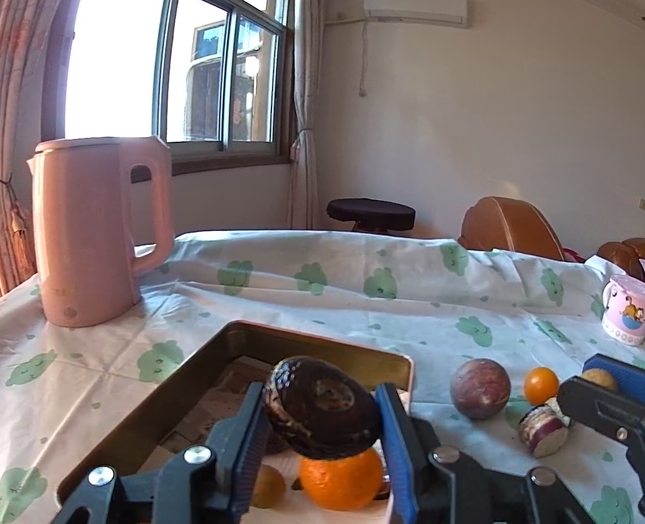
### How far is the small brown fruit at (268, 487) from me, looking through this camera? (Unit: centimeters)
Somewhere near 14.1 cm.

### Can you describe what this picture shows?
A gripper holds a dark, oval fruit over a metal tray on a patterned tablecloth, with a pink kettle, other fruit and a bright window around it.

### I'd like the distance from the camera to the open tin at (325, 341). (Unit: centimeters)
Roughly 24.1 cm from the viewpoint.

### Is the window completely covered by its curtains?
No, it is uncovered.

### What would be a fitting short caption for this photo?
Robot gripper holding dark fruit above a tray

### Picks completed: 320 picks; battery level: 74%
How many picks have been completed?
320 picks have been completed.

